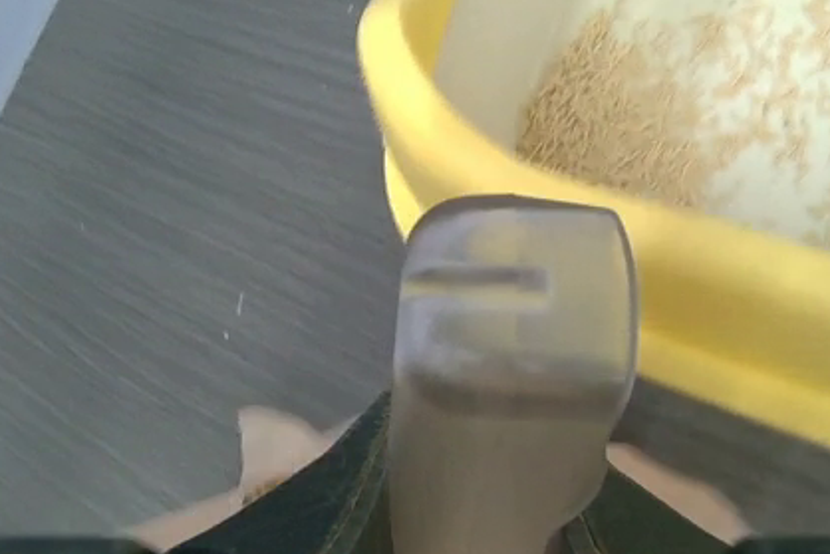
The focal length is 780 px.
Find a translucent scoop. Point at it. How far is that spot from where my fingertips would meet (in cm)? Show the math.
Where the fingertips would meet: at (470, 418), depth ≈ 14.9 cm
Translucent scoop: at (515, 336), depth ≈ 8.7 cm
Ahead = object depth − fingertip depth = 8.7 − 14.9 = -6.2 cm
Right of the fingertips ≈ 0.6 cm
Down from the fingertips ≈ -1.7 cm
Distance = √(ahead² + right² + down²) = √((-6.2)² + 0.6² + (-1.7)²) = 6.5 cm
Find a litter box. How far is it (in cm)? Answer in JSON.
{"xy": [771, 326], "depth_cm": 18.4}
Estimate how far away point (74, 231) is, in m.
0.453
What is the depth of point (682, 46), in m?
0.341
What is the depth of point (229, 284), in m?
0.405
